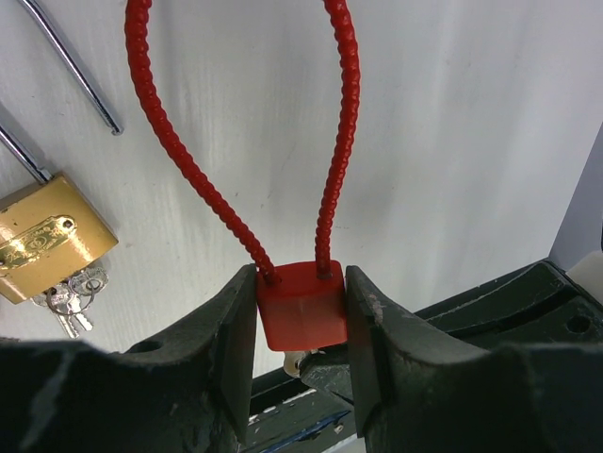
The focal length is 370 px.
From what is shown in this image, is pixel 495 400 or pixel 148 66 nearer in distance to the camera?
pixel 495 400

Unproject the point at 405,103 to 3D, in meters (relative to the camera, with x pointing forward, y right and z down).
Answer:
(0.274, 0.073, -0.091)

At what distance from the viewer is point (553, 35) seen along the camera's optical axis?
1.079 ft

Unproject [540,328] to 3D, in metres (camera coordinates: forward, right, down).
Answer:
(0.151, 0.096, 0.043)

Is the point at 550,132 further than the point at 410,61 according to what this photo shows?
Yes

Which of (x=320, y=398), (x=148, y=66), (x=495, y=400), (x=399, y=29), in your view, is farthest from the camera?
(x=320, y=398)

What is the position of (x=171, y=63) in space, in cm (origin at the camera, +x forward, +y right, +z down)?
(18.4, -6.8, -8.2)

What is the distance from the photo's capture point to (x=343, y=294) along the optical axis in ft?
0.447

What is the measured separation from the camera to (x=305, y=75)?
22.4cm

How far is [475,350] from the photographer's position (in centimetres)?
6.8

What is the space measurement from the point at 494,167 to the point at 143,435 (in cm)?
39.3

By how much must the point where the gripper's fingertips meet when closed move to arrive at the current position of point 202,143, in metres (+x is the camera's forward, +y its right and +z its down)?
(0.060, -0.058, -0.066)

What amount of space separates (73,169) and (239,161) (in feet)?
0.288

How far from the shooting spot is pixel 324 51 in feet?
0.734

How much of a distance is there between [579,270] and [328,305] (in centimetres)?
12.3

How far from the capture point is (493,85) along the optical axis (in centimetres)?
31.6

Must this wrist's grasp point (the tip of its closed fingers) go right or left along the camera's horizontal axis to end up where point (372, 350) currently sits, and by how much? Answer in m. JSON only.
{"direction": "right", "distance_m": 0.017}

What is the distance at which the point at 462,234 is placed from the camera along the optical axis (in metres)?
0.390

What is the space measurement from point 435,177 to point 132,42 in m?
0.279

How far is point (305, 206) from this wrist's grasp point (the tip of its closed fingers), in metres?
0.122

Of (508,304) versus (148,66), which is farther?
(508,304)

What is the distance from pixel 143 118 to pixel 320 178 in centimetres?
12.2

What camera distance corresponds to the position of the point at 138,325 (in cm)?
23.8

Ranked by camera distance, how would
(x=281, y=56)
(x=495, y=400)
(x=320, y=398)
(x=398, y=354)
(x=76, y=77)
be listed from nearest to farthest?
(x=495, y=400) < (x=398, y=354) < (x=76, y=77) < (x=281, y=56) < (x=320, y=398)

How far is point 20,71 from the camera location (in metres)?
0.156

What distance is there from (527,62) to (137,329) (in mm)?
386

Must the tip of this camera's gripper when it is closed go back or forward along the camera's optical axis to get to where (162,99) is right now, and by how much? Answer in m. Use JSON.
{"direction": "forward", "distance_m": 0.040}
